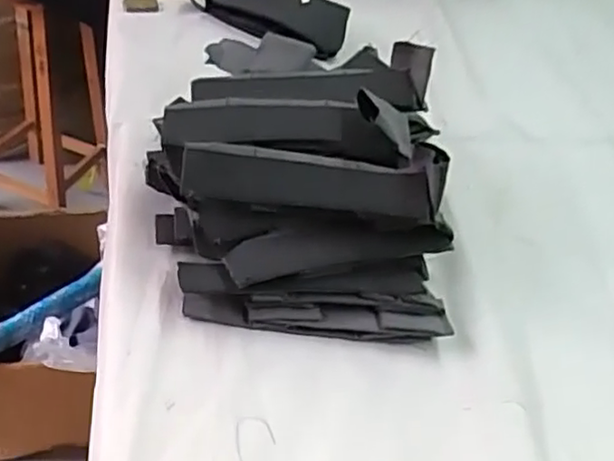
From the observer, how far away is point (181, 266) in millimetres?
497

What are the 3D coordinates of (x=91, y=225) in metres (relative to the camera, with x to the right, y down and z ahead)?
(-0.430, -0.012, 1.266)

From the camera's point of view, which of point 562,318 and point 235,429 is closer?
point 235,429

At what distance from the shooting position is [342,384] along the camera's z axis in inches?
18.18

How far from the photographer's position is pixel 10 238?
126.0 cm

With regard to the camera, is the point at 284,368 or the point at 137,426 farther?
the point at 284,368

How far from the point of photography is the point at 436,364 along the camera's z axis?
492 mm

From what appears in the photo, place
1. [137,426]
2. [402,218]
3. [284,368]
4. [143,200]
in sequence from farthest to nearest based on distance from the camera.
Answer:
[143,200] > [402,218] > [284,368] > [137,426]

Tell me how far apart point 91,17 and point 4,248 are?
0.476m

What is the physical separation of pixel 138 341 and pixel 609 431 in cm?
33.0

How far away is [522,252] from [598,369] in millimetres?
146

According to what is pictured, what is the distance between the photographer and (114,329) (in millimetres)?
464

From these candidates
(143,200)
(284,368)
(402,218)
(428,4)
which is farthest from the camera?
(428,4)

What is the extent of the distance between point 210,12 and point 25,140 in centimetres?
104.2

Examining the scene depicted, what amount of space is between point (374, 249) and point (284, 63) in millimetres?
195

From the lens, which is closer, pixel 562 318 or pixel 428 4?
pixel 562 318

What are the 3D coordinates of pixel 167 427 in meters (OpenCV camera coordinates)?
(-0.090, 0.127, 0.406)

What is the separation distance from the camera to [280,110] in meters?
0.554

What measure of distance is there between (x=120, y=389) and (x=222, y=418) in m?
0.074

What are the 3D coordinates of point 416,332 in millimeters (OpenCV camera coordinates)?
(79, 78, 506)

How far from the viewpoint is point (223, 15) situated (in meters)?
0.920

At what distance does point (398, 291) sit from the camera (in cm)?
51.3

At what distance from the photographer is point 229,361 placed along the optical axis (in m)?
0.454
